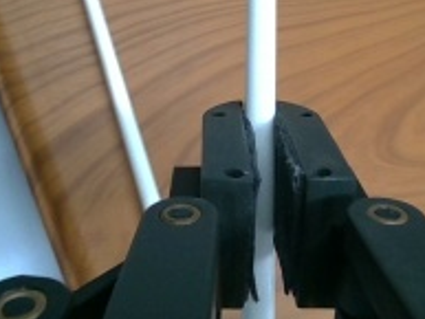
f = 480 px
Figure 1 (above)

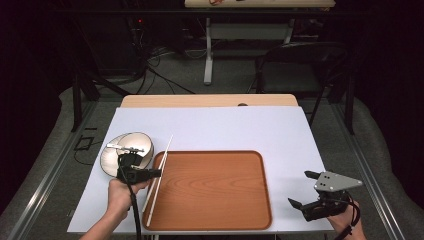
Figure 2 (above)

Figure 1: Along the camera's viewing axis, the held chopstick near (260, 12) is 10.3 cm out.
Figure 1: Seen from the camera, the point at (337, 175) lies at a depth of 8.1 cm.
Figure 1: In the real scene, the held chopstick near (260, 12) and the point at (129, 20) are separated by 7.2 cm, point to point.
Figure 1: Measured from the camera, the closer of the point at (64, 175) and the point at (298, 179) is the point at (298, 179).
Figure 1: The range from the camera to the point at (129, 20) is 16.2 cm.
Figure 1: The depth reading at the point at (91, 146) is 14.9 cm.
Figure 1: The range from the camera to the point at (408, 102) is 19.6 cm.
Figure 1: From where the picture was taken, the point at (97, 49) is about 15.5 cm away.
